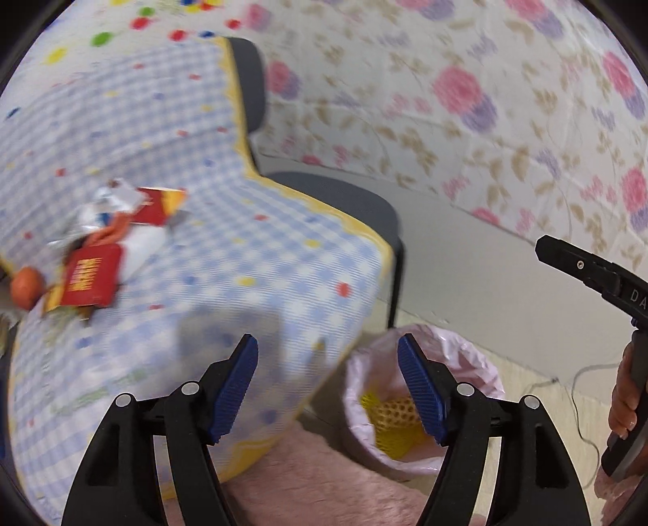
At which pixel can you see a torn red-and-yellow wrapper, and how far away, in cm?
(162,204), 28.6 cm

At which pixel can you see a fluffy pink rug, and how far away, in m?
(316, 482), 0.195 m

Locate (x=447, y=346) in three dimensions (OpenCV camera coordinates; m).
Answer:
(0.230, 0.134, 0.420)

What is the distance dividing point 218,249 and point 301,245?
103 millimetres

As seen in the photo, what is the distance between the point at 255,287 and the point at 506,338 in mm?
775

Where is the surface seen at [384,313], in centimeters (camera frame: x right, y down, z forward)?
(19.8, 13.0, 82.6)

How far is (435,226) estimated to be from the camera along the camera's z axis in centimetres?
59.0

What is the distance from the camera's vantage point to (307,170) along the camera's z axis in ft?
2.360

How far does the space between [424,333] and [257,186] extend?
0.414 metres

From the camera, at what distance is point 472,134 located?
0.407m

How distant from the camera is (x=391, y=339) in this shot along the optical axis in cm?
42.3

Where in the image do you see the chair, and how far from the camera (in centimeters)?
(344, 198), 37.4 centimeters

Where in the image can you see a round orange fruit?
[26,285]

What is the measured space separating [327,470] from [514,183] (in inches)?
24.30

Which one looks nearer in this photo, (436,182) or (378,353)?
(378,353)

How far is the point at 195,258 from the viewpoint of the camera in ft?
0.880

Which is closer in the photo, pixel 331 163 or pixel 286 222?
pixel 286 222

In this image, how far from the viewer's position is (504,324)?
609mm

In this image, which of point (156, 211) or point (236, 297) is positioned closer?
point (236, 297)

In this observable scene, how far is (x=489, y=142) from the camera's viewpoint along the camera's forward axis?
393 mm

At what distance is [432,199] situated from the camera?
55.5 centimetres
